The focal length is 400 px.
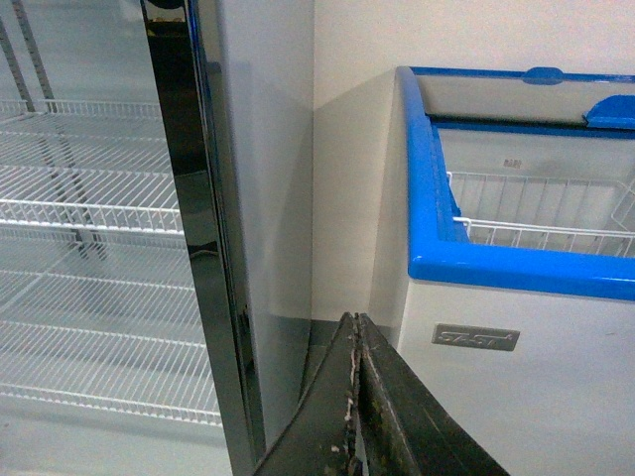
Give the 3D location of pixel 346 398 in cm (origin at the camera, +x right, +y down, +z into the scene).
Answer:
(0.5, 2.7, 6.9)

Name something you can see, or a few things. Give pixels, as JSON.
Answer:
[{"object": "glass-door display cooler", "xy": [100, 249]}]

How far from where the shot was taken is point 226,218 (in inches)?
13.40

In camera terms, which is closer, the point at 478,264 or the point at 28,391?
the point at 478,264

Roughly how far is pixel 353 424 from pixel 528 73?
824 mm

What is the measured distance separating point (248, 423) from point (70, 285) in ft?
2.113

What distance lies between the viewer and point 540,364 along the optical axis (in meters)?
0.354

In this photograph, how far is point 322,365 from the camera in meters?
0.078

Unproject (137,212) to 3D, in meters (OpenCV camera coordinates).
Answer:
(-0.207, -0.036, 0.455)

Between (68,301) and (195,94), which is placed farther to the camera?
(68,301)

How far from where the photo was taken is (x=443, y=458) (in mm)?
58

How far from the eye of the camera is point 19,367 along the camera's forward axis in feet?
2.641

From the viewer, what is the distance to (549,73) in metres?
0.717

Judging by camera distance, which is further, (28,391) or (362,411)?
(28,391)

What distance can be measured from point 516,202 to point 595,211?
0.158 metres

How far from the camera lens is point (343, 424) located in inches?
2.50

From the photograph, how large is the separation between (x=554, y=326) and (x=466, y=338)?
0.071 m

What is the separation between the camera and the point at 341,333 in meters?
0.088
